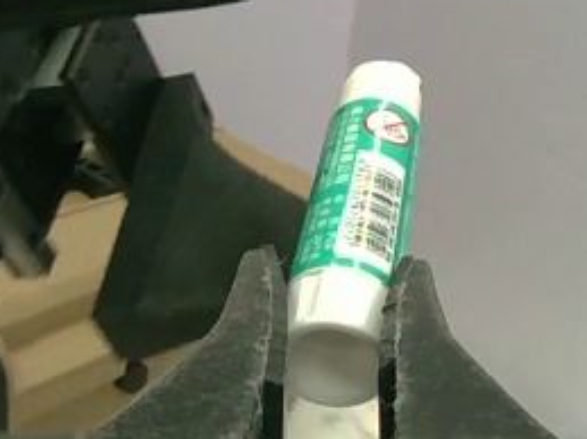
what depth is the stick at (361, 191) at
152 millimeters.
What's the spatial distance between the stick at (361, 191) and the point at (207, 265)?
97 millimeters.
Okay, the point at (436, 14) versus the point at (66, 254): which one's closer to the camera?
The point at (66, 254).
